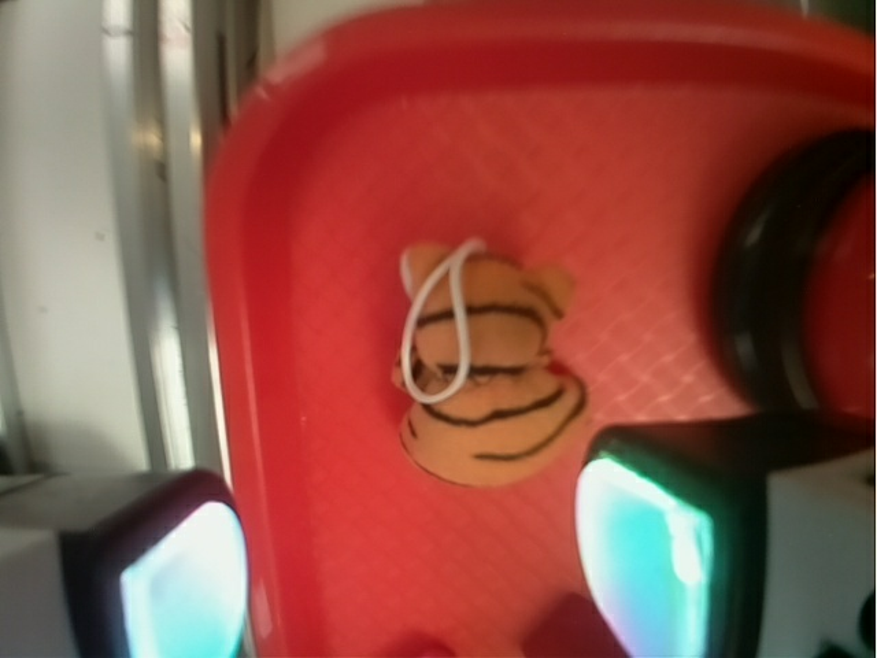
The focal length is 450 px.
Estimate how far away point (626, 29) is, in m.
0.097
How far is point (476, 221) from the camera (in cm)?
12.1
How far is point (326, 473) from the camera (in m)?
0.141
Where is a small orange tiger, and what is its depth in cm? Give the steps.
Position in the image: (484, 380)
Edges: (477, 241), (498, 485)
Size in the image = √((498 - 477)² + (485 - 241)²) = 245 px
True size ≈ 5.2 cm
Depth = focal length × true size / size in the image = 450 × 5.2 / 245 = 9.6 cm
